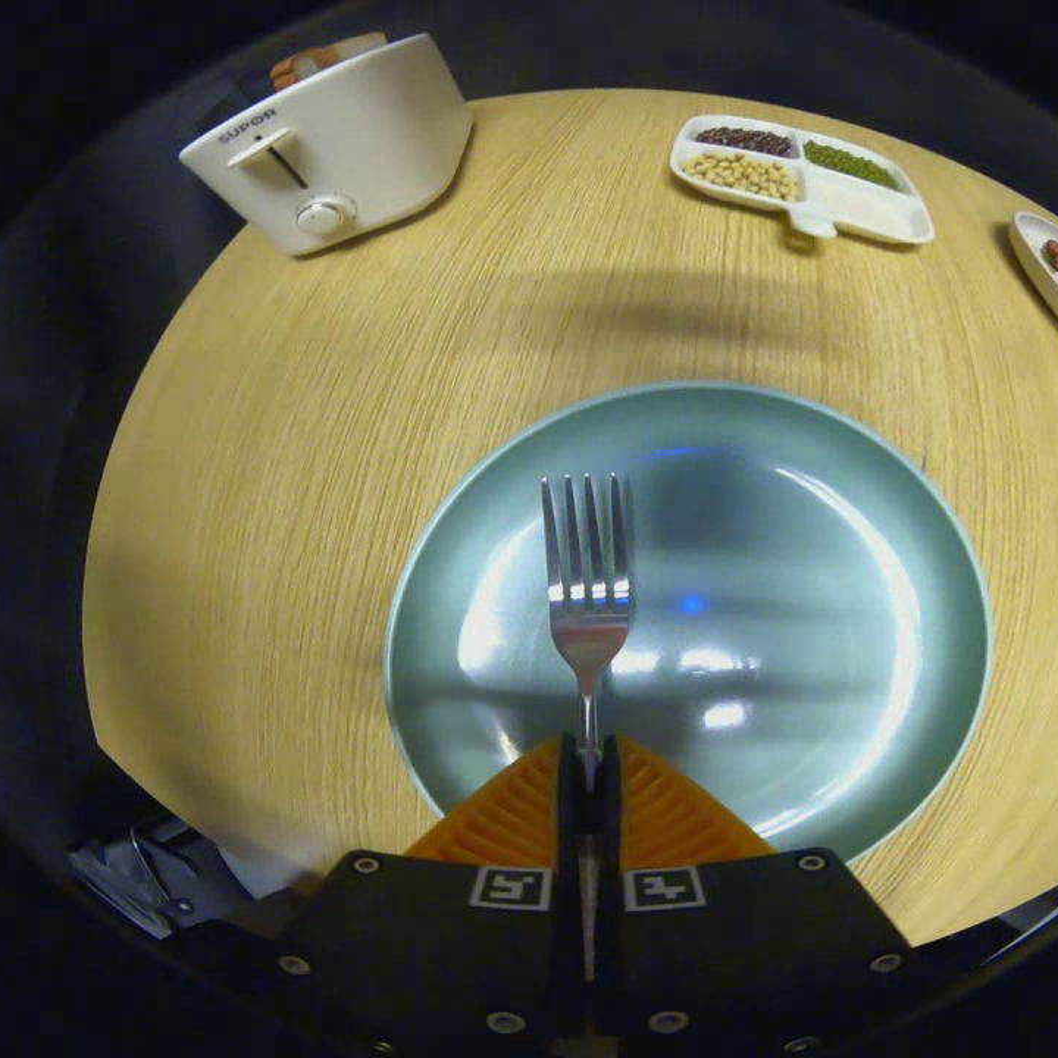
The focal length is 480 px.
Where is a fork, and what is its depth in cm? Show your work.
Location: (589, 589)
Edge pixels: (552, 636), (626, 629)
Size in pixels = sqrt((626 - 552)^2 + (636 - 629)^2) = 74 px
Physical size: about 2.4 cm
Distance = focal length * physical size / size in pixels = 480 * 2.4 / 74 = 15.6 cm
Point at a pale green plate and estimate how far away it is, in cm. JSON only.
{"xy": [798, 673], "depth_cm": 16.0}
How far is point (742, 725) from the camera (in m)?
0.161
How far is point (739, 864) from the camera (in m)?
0.064
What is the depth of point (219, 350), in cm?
23.9
